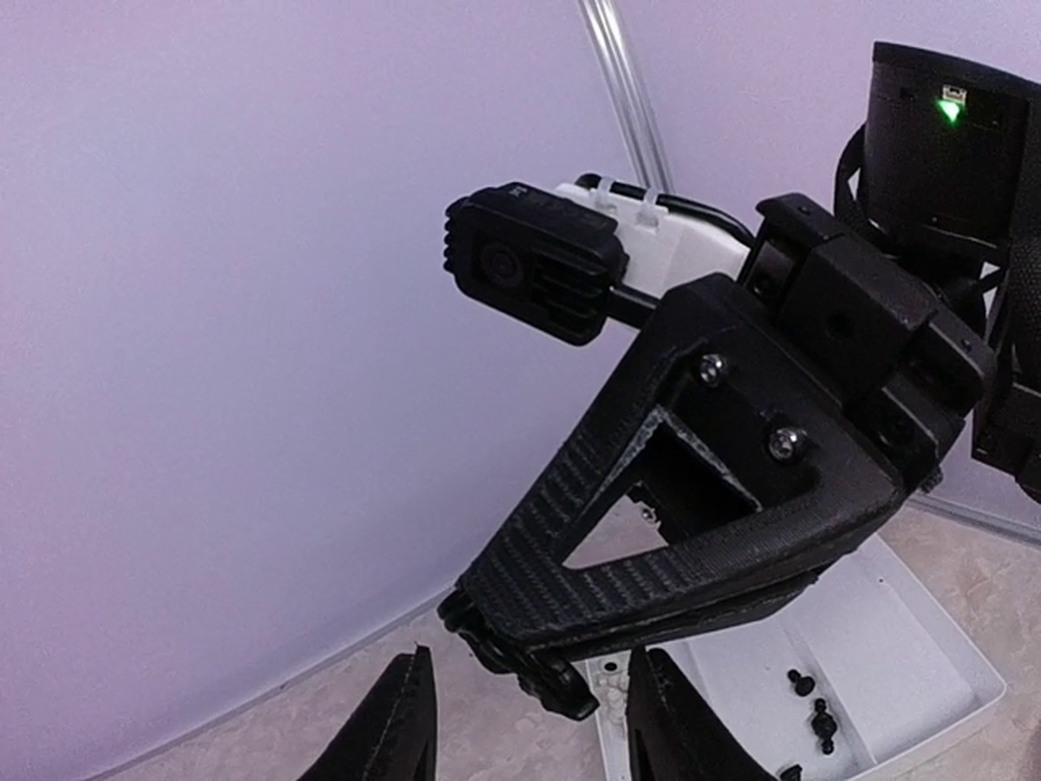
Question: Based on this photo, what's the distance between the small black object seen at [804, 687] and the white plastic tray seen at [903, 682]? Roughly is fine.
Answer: Roughly 3 inches

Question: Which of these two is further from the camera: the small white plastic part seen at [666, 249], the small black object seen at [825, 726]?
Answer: The small black object

